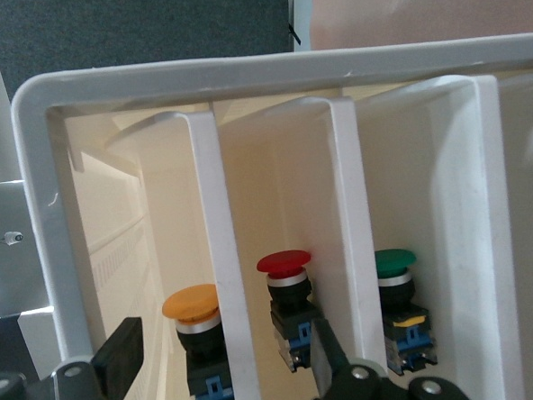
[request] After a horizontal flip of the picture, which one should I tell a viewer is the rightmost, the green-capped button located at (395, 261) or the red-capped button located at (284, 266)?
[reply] the red-capped button
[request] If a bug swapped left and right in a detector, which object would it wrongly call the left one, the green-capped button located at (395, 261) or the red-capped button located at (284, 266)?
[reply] the green-capped button
